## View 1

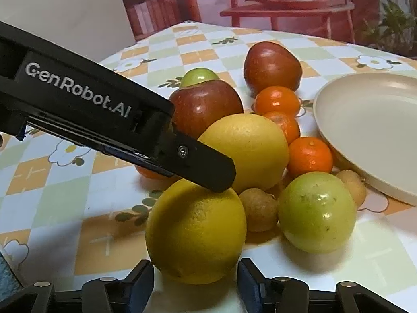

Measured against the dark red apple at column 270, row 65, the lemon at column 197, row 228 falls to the left in the image.
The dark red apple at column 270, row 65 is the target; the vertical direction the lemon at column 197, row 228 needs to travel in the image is up.
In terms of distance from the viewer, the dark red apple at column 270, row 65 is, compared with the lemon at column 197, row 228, farther.
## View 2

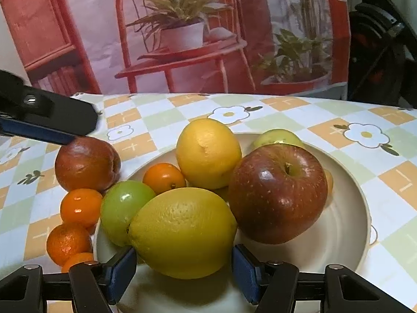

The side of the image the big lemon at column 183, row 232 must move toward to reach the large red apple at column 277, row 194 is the right.
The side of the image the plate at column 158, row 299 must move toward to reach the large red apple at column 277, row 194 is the right.
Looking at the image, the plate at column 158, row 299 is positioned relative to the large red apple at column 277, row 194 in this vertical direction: down.
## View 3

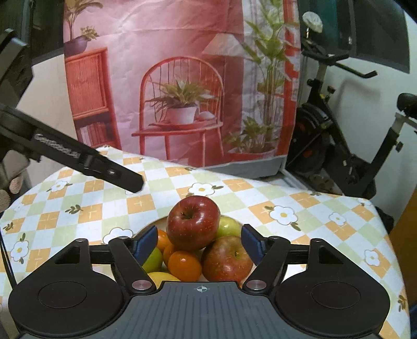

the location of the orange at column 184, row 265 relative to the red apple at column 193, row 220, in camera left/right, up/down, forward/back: 0.4 inches left, 1.9 inches down and 0.3 inches back
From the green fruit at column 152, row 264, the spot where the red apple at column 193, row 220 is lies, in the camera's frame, 2.0 inches right, 2.4 inches up and 0.6 inches back.
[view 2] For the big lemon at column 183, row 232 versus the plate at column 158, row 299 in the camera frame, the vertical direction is up.
